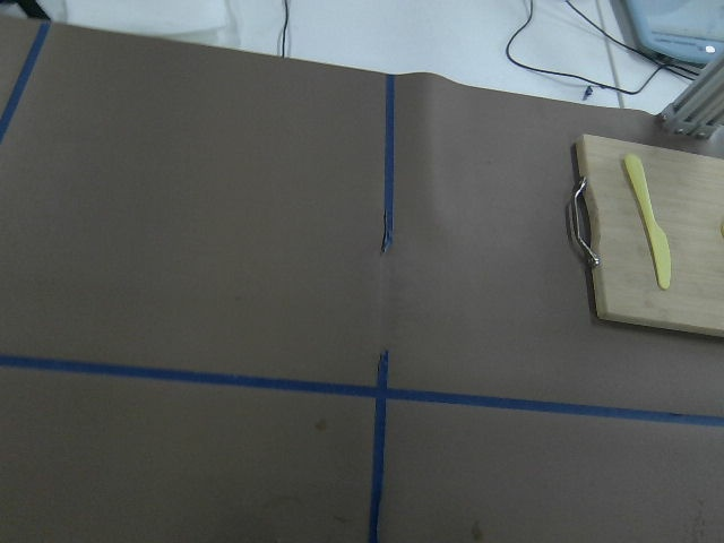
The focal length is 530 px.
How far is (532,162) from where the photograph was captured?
63.0cm

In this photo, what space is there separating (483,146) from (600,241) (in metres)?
0.172

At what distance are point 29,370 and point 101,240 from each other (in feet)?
0.430

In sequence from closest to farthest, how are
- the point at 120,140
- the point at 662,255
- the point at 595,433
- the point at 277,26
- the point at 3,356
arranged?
the point at 3,356, the point at 595,433, the point at 120,140, the point at 662,255, the point at 277,26

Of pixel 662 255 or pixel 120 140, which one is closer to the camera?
pixel 120 140

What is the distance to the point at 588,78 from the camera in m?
0.865

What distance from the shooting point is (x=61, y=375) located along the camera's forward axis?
0.446 m

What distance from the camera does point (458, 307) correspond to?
0.536 metres

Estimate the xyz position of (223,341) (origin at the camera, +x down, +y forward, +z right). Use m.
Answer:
(0.061, 0.481, -0.127)

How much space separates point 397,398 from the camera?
48.7cm

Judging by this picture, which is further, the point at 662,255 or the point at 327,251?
the point at 662,255

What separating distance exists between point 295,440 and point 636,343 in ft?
1.205

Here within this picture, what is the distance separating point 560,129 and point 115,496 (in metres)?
0.619

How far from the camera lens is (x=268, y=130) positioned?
58.2cm

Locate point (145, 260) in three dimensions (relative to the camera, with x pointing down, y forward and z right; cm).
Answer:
(-1.3, 49.8, -20.6)

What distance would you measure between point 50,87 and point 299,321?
36.9 centimetres

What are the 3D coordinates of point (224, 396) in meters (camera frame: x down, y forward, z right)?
(0.107, 0.461, -0.121)

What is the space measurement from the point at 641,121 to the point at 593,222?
192mm

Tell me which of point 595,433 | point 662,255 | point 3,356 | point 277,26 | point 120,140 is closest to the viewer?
point 3,356

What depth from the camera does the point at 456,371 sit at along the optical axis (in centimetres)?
50.8

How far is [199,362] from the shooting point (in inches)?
18.50

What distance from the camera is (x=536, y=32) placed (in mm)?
889
